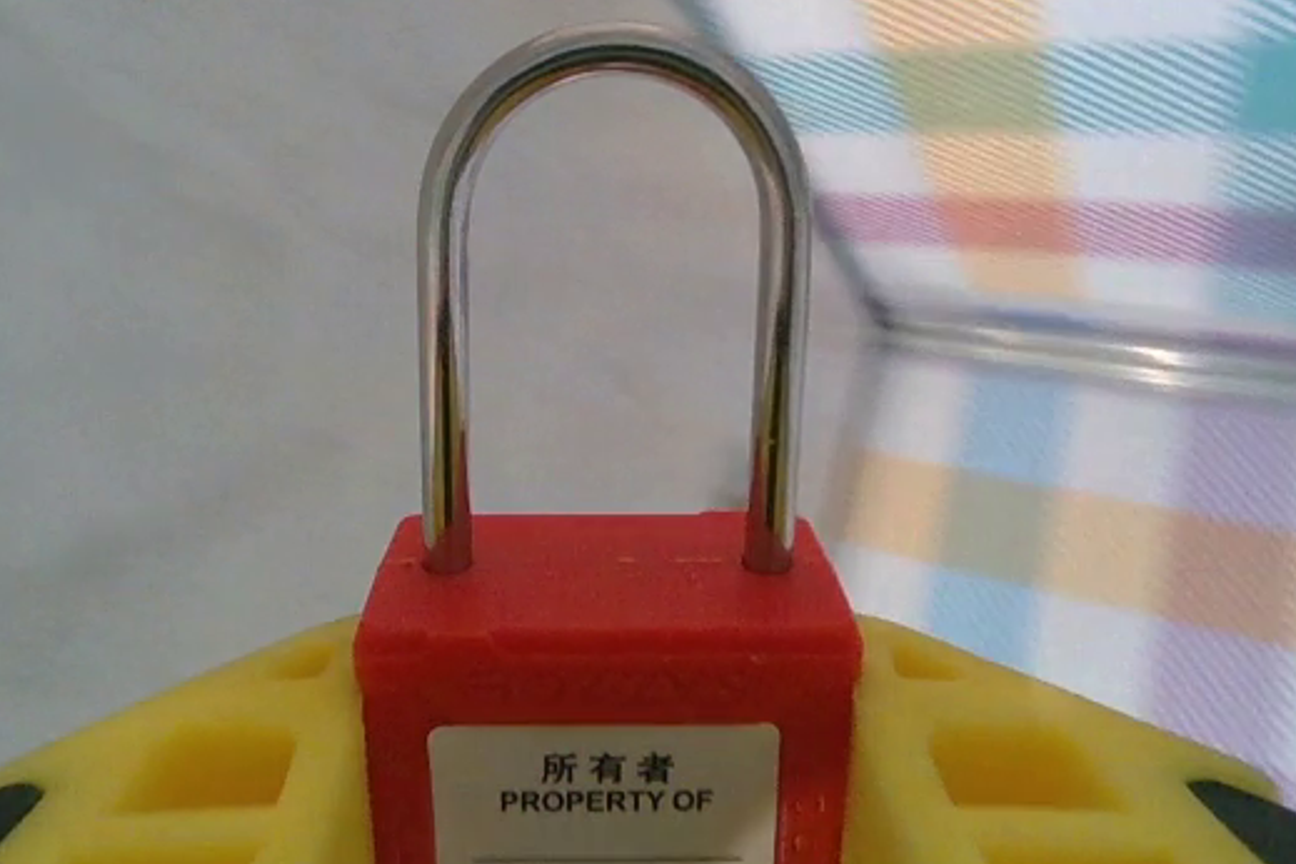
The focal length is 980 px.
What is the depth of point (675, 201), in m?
0.53
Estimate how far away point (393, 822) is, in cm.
7.5
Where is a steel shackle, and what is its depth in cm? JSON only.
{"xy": [555, 58], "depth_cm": 7.0}
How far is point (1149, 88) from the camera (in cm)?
51.5
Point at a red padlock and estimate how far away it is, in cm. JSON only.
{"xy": [610, 702], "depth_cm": 7.2}
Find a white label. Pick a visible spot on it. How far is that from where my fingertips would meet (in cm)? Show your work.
Where the fingertips would meet: at (608, 676), depth ≈ 9.3 cm
White label: at (550, 812), depth ≈ 7.4 cm
Ahead = object depth - fingertip depth = 7.4 - 9.3 = -1.9 cm
Right of the fingertips ≈ -0.5 cm
Down from the fingertips ≈ 0.3 cm
Distance = sqrt(ahead^2 + right^2 + down^2) = sqrt((-1.9)^2 + (-0.5)^2 + 0.3^2) = 2.0 cm
